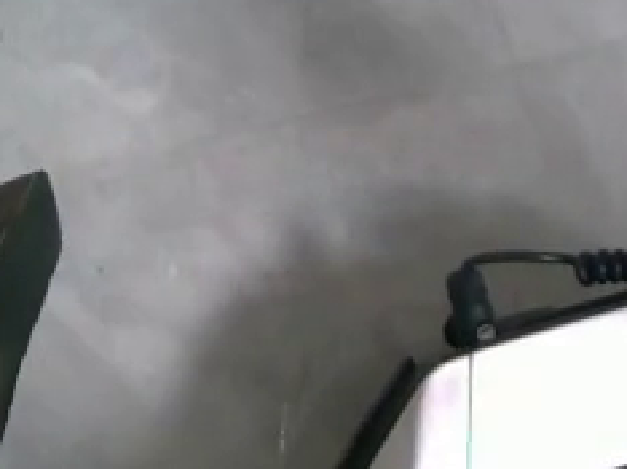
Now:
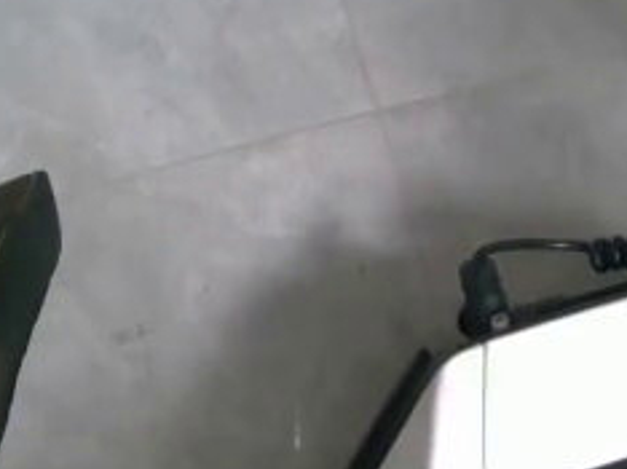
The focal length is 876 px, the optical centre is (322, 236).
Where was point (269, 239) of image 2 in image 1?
[411, 187]
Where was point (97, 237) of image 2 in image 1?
[244, 181]
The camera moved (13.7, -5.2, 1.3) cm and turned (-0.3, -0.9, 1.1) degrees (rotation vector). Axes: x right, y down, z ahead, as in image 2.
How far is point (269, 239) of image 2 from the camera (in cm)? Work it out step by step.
In image 1: (411, 187)
Lens distortion: small
With the camera's turn undone = (411, 187) rotated by (0.3, 0.9, -1.1) degrees = (424, 180)
Disparity in x = 424 - 269 = 155 px
Pixels from centre = 424 - 322 = 102 px
Depth = (focal length * move right - pixels from centre * move ahead) / disparity = (876 * 13.7 - 102 * 1.3) / 155 = (12001.2 - 132.6) / 155 = 11868.6 / 155 = 76.6 cm
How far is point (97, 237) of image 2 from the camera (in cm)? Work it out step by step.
In image 1: (244, 181)
Lens distortion: small
With the camera's turn undone = (244, 181) rotated by (0.3, 0.9, -1.1) degrees = (257, 178)
Disparity in x = 257 - 97 = 160 px
Pixels from centre = 257 - 322 = -65 px
Depth = (focal length * move right - pixels from centre * move ahead) / disparity = (876 * 13.7 - (-65) * 1.3) / 160 = (12001.2 - (-84.5)) / 160 = 12085.7 / 160 = 75.5 cm
